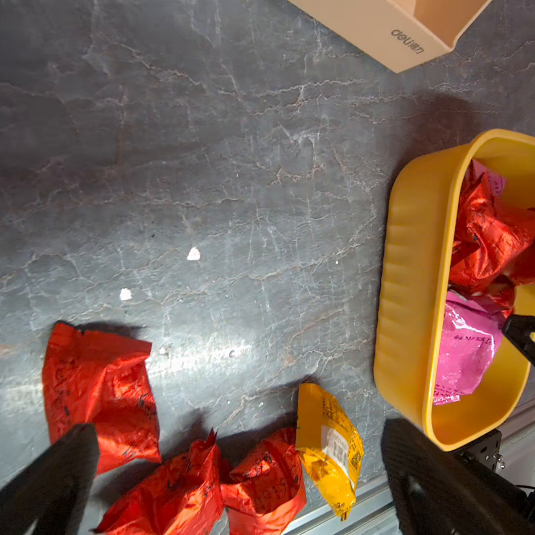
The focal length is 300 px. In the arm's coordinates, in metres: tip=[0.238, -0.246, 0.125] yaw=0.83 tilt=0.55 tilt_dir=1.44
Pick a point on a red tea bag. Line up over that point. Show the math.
Red tea bag: at (96, 388)
Spot straight below the gripper: (161, 321)
Gap right in the image ~ -0.041 m
Gap up in the image ~ -0.019 m
Image right, in the arm's axes = (cos(yaw), sin(yaw)) = (cos(0.83), sin(0.83)) = (0.675, 0.738)
Image up, in the arm's axes = (-sin(yaw), cos(yaw)) = (-0.738, 0.675)
Move = gap right * image right + gap up * image up = -0.041 * (0.675, 0.738) + (-0.019) * (-0.738, 0.675) = (-0.014, -0.043) m
Goal = tip + move = (0.238, -0.246) + (-0.014, -0.043) = (0.224, -0.289) m
Length of the move = sqrt((-0.014)**2 + (-0.043)**2) = 0.045 m
Lined up before moving (within 0.02 m)? 0.045 >= 0.02, so no
